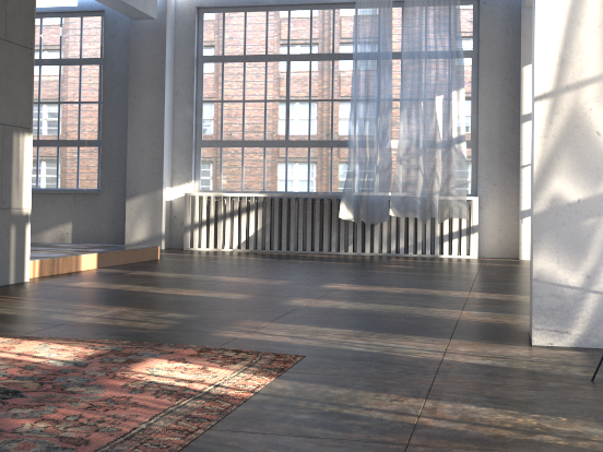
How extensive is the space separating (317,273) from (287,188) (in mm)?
4539

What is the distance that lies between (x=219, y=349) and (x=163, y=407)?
4.20ft

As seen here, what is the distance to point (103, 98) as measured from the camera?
15.1 metres

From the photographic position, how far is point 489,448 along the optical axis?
2953 millimetres

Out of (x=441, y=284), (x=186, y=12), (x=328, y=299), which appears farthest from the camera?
(x=186, y=12)

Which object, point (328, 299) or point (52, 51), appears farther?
point (52, 51)

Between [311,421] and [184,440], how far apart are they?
1.61ft

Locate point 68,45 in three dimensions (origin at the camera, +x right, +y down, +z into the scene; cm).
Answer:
(-372, -288, 1519)

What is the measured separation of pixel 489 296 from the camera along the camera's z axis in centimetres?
791

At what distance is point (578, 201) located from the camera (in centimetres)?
510

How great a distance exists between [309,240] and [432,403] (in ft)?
34.6

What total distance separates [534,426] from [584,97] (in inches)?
93.2

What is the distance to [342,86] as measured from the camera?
14315mm

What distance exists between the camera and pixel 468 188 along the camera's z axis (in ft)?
45.8

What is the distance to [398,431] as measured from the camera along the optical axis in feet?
10.3

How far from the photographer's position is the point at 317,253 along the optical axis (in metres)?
14.1

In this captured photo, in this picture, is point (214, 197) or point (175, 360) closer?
point (175, 360)

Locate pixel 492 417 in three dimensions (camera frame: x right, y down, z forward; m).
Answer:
(0.65, 0.65, 3.38)

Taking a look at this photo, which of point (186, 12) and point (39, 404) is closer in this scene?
point (39, 404)

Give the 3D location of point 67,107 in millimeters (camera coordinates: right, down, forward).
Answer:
(-3730, -1886, 15209)

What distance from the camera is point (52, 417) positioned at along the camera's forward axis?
125 inches

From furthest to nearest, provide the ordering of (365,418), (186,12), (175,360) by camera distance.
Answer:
(186,12), (175,360), (365,418)

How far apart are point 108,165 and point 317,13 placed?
4.03 meters
